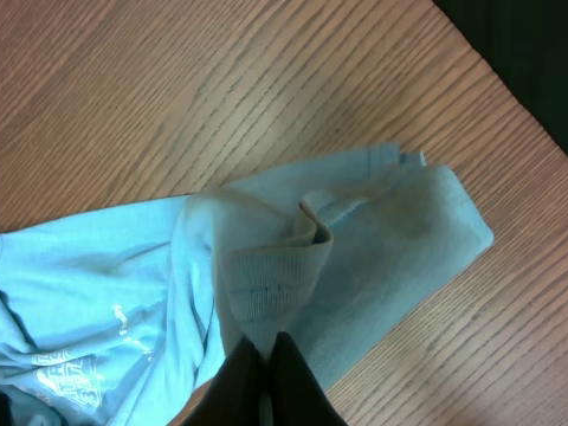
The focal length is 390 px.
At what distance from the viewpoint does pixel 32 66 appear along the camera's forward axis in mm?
298

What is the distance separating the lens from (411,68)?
290 millimetres

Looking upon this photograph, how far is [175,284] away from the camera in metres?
0.316

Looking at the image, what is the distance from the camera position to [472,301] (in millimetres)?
318

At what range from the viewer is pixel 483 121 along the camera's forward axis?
294mm

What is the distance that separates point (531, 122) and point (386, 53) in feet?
0.393

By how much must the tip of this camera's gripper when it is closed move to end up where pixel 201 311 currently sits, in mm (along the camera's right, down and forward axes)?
(-64, 49, 225)

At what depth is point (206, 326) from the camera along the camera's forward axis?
0.322 meters

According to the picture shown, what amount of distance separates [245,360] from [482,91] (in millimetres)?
291

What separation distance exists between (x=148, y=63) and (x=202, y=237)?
14.4cm

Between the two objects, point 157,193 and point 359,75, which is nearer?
point 359,75

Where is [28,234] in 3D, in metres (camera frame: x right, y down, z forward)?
(-0.221, 0.019, 0.319)

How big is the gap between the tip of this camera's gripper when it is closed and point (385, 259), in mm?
206

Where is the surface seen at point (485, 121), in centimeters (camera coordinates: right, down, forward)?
(15.1, -6.9, 29.4)

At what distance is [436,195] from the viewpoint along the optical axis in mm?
291

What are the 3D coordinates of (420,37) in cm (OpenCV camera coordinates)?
(10.0, -12.9, 28.6)

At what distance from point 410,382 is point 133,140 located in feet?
1.011

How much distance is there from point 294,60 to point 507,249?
0.222 metres

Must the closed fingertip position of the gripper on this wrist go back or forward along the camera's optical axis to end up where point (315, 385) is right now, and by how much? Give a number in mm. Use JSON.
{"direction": "back", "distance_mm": 28}

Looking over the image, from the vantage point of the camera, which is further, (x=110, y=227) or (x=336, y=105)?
(x=110, y=227)

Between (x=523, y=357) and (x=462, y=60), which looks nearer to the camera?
(x=462, y=60)

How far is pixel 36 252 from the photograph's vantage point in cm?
32.3

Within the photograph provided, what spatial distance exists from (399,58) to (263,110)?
0.355 ft

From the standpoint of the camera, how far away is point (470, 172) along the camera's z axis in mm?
301

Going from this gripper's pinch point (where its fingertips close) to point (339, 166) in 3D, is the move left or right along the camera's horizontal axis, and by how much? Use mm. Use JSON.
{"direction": "right", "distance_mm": 48}
